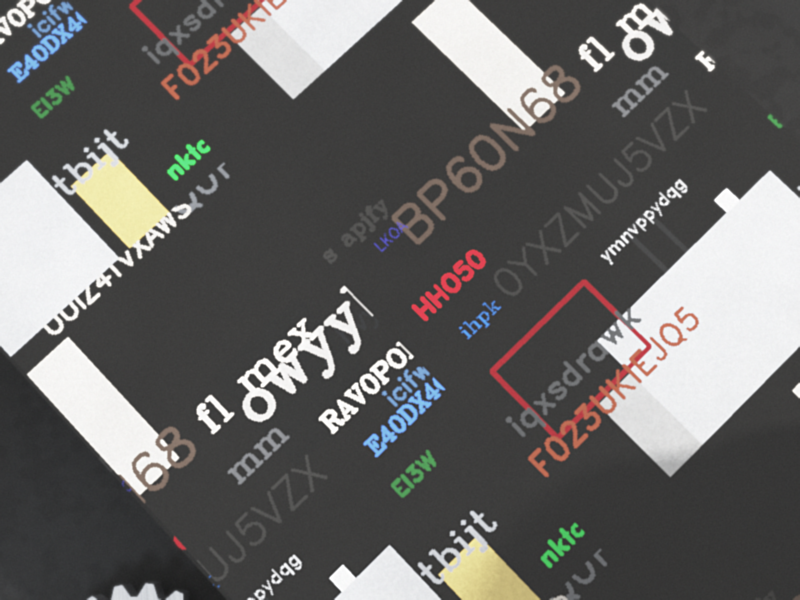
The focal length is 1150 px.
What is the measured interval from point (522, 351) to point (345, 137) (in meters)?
0.063

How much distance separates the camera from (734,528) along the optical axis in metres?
0.244

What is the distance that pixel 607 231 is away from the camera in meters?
0.255

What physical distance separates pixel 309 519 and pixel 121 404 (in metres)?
0.048

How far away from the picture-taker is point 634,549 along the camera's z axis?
0.798ft

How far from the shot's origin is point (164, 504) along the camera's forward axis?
0.807 feet

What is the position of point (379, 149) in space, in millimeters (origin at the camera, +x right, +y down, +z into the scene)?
(-5, -34, 259)

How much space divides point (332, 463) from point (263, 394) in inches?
0.84

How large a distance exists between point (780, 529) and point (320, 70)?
0.143 meters

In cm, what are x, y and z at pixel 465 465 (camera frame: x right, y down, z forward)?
(1.4, 3.6, 24.7)

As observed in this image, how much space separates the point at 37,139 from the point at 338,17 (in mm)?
74

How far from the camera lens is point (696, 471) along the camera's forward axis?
24.6cm

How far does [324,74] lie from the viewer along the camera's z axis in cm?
26.3

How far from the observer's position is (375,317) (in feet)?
0.828

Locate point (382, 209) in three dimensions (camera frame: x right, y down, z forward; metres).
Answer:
(-0.004, -0.020, 0.257)

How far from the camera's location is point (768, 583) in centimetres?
24.2

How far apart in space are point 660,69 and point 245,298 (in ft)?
0.352

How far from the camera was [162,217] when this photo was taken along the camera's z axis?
0.257 metres
